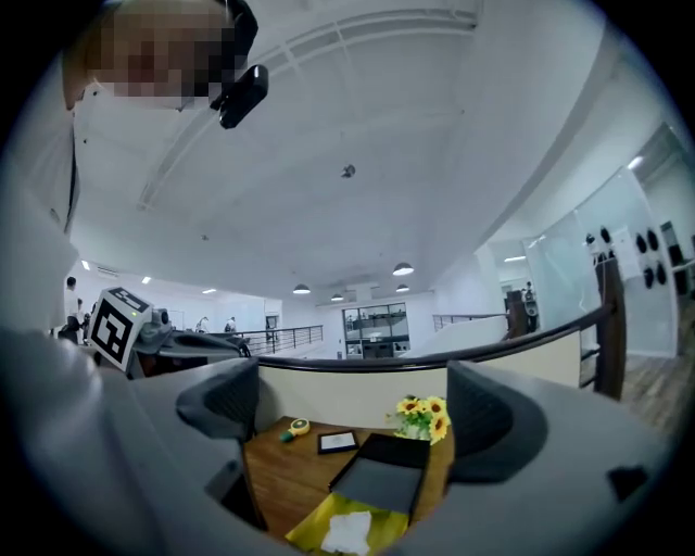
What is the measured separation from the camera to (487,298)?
8.675ft

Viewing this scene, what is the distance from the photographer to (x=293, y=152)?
2054 mm

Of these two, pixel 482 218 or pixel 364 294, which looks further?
pixel 364 294

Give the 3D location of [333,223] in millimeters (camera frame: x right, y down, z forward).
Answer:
(-331, -1420, 3883)

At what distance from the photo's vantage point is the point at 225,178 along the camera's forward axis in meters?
2.190

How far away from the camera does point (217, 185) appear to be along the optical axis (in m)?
2.264

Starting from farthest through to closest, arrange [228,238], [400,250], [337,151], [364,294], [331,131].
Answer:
[364,294]
[400,250]
[228,238]
[337,151]
[331,131]

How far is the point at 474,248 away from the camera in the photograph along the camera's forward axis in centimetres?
254.4

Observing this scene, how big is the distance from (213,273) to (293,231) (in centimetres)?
264.9

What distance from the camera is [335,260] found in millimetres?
5750

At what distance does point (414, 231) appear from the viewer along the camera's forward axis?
4.425 meters

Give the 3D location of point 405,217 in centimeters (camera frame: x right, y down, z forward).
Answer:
(146.6, -159.7, 385.4)

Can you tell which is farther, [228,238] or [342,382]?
[228,238]

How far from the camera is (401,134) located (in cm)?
189.2

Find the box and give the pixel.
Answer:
(386, 522)

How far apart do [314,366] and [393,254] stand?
536.1 centimetres

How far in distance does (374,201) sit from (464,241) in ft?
6.552

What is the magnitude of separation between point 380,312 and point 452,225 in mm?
5308
